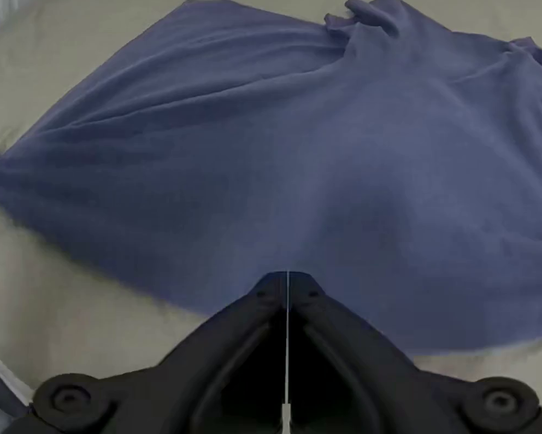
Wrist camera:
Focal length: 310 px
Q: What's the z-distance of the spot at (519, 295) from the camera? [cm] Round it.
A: 15 cm
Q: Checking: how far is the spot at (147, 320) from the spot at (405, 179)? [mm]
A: 186 mm
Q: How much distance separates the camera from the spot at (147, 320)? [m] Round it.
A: 0.18 m
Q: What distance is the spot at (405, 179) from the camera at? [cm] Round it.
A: 19 cm
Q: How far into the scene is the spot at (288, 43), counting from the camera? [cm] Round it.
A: 28 cm
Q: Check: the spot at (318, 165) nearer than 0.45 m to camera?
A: Yes
